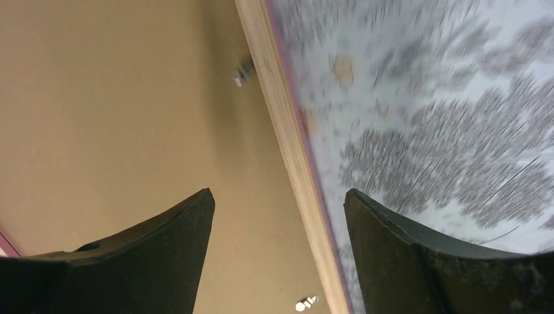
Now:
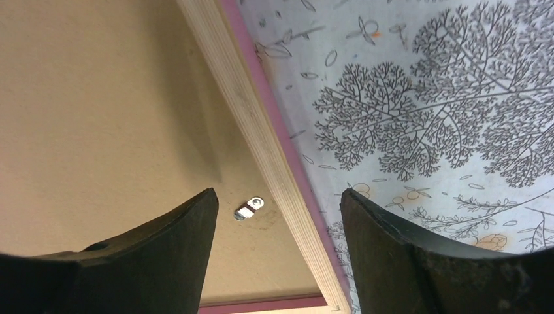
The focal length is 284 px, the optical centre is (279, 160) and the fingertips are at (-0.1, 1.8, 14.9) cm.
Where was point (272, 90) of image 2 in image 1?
[309, 141]
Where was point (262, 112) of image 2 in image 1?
[301, 150]
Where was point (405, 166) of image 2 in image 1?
[402, 203]
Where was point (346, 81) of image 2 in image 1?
[364, 138]
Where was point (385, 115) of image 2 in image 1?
[390, 165]
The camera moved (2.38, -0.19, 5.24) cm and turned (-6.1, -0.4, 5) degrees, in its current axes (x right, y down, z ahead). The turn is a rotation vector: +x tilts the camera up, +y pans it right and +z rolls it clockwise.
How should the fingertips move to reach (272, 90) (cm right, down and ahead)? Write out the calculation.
Same point in image 1: (309, 141)
Lens distortion: small
Without the rotation = (309, 141) rotated by (6.1, 0.4, -5) degrees = (308, 108)
Shift in x = 308 - 272 = 36 px
Pixels from centre = 308 - 279 = 29 px
Depth = (focal length * move right - pixels from centre * move ahead) / shift = (284 * 2.38 - 29 * 5.24) / 36 = (675.92 - 151.96) / 36 = 523.96 / 36 = 14.6 cm
Right of the camera = (x - centre x) * depth / focal length = (272 - 279) * 14.6 / 284 = -0.4 cm
Down from the camera = (y - centre y) * depth / focal length = (90 - 160) * 14.6 / 284 = -3.6 cm
Offset = (right, down, depth) - fingertips = (-0.4, -3.6, 14.6) - (-0.1, 1.8, 14.9) = (-0.3, -5.4, -0.3) cm
If I closed now, would that point be between the fingertips? no
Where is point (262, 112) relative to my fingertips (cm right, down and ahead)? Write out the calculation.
Same point in image 1: (301, 150)
Lens distortion: small
Without the rotation = (301, 150) rotated by (6.1, 0.4, -5) degrees = (301, 118)
Shift in x = 301 - 262 = 39 px
Pixels from centre = 301 - 279 = 22 px
Depth = (focal length * move right - pixels from centre * move ahead) / shift = (284 * 2.38 - 22 * 5.24) / 39 = (675.92 - 115.28) / 39 = 560.64 / 39 = 14.4 cm
Right of the camera = (x - centre x) * depth / focal length = (262 - 279) * 14.4 / 284 = -0.9 cm
Down from the camera = (y - centre y) * depth / focal length = (112 - 160) * 14.4 / 284 = -2.4 cm
Offset = (right, down, depth) - fingertips = (-0.9, -2.4, 14.4) - (-0.1, 1.8, 14.9) = (-0.8, -4.2, -0.5) cm
If I closed now, would that point be between the fingertips? no
